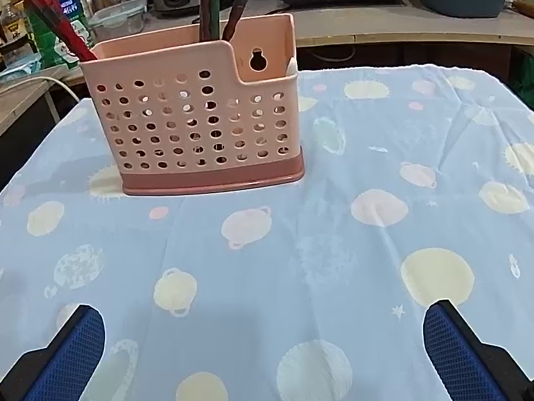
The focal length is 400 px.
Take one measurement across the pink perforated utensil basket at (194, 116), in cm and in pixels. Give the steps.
Actual span ~ 16.0 cm
Opposite edges: (184, 26), (206, 192)
Span in pixels = sqrt((206 - 184)**2 + (192 - 26)**2) = 167 px
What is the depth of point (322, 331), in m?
0.247
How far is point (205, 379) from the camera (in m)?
0.231
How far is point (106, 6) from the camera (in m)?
1.008
